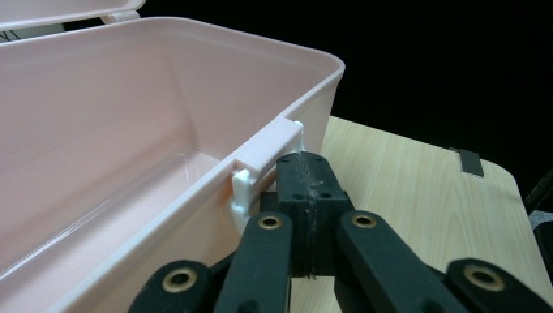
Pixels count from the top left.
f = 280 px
The distance from the camera to the box @ (118,118) comes out to 0.226 m.
In the depth comparison of point (7,141) and the latch mount @ (268,140), the closer one is the latch mount @ (268,140).
The depth of point (127,151) is 0.245 m.
The z-distance from the camera to point (101,162) is 0.226 m.
The distance from the box @ (118,118) to point (136,221) is 0.084 m.
Between point (467,202) and point (136,221), the nearer to the camera turns out to be point (136,221).
